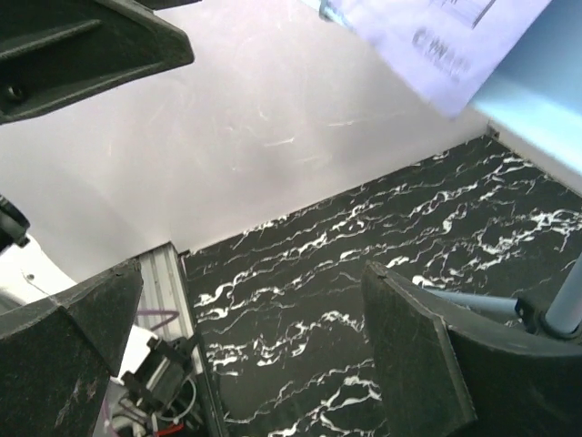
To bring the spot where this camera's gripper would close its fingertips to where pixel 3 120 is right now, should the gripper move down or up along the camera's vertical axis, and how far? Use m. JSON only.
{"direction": "up", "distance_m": 0.058}

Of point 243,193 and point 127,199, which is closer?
point 127,199

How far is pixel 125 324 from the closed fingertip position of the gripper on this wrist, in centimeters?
4.7

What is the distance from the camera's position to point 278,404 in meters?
0.544

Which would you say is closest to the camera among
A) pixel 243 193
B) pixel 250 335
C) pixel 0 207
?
pixel 0 207

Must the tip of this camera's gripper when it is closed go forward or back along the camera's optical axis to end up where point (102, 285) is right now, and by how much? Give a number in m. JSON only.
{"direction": "back", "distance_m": 0.035}

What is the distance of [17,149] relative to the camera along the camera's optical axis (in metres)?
0.556

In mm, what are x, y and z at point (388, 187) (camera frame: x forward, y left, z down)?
(813, -197, -63)

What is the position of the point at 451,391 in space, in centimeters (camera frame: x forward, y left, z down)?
(8.0, -3.2, 3.4)

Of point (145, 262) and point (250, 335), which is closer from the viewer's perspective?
point (250, 335)

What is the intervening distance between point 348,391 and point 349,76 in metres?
0.508

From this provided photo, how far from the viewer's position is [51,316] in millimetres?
87

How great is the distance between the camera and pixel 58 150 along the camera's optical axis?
581mm

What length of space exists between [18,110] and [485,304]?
0.399 m

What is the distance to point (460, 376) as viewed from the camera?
0.076 metres

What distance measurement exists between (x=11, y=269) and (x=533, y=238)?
2.455 feet

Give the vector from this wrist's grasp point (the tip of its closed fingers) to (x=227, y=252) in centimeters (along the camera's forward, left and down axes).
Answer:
(60.8, 10.6, 4.7)

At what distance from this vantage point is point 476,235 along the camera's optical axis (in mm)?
695

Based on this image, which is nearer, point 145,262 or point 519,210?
point 519,210

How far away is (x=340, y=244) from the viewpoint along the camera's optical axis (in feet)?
2.389

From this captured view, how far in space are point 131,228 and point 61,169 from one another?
169 mm

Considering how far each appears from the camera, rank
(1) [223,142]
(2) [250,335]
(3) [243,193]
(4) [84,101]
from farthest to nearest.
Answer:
(3) [243,193] → (1) [223,142] → (2) [250,335] → (4) [84,101]

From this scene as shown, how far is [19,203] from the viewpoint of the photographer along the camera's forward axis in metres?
0.611

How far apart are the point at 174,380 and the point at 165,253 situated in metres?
0.351

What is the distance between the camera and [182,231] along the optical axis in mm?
775

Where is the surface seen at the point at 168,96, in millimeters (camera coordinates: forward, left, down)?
(596, 188, -186)

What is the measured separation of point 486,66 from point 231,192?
0.641m
